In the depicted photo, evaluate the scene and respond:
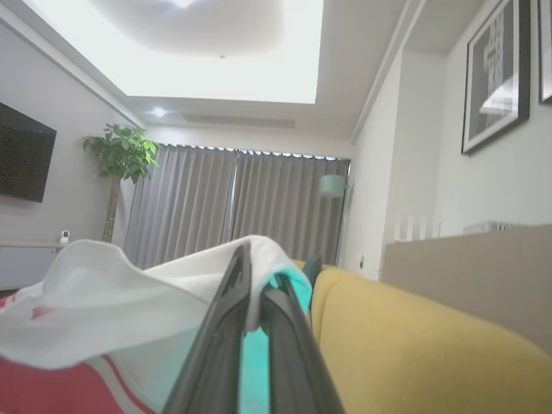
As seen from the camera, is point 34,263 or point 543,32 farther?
point 34,263

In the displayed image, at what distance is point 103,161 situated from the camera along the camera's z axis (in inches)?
125.61

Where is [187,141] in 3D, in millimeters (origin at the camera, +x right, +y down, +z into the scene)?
(-1268, -944, 4058)

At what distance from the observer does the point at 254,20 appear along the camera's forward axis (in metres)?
2.102

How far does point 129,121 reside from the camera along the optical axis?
3.780 m

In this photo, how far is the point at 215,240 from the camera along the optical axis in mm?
3759

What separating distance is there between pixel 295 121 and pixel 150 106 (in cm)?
189.8

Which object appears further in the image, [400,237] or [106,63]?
[106,63]

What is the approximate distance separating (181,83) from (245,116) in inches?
35.65

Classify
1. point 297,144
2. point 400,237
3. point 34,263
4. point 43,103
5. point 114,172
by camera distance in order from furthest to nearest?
point 297,144
point 114,172
point 43,103
point 34,263
point 400,237

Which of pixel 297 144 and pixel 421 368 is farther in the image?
pixel 297 144

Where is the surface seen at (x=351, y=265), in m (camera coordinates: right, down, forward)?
(0.709, 0.562, 2.714)

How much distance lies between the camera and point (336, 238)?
3.729m

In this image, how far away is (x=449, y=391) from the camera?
406 millimetres

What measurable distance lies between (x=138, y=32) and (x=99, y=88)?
1199 mm

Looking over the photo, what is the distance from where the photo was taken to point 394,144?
73.81 inches

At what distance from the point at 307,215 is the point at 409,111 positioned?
2074 millimetres

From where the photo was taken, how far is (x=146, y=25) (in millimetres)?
2235

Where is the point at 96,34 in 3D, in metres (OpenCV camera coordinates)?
(-1.545, -1.494, 2.399)

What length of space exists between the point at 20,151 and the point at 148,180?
5.821 feet

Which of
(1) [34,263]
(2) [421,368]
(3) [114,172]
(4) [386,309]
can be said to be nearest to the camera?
(2) [421,368]

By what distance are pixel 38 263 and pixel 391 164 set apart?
287.7cm

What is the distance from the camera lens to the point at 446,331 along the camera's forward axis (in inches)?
18.80
